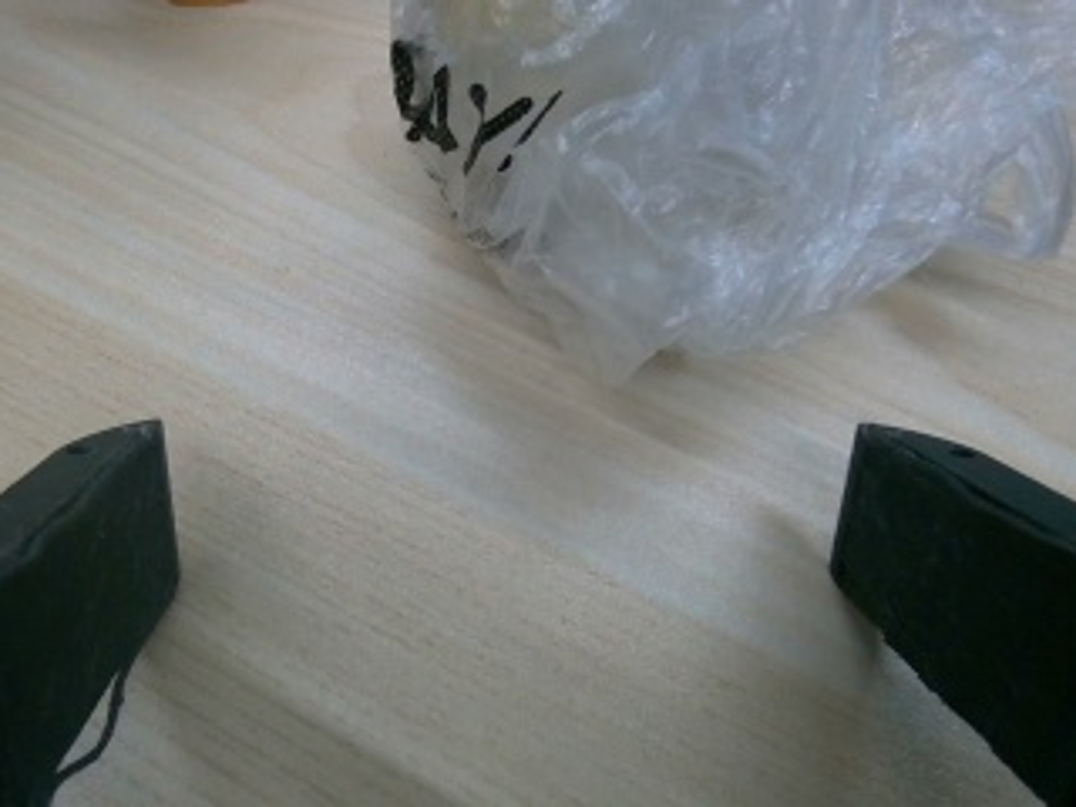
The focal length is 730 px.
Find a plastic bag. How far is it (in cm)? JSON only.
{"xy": [751, 166], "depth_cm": 8.5}
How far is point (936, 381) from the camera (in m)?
0.113
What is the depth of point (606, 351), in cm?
9.0
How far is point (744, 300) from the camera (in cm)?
8.6
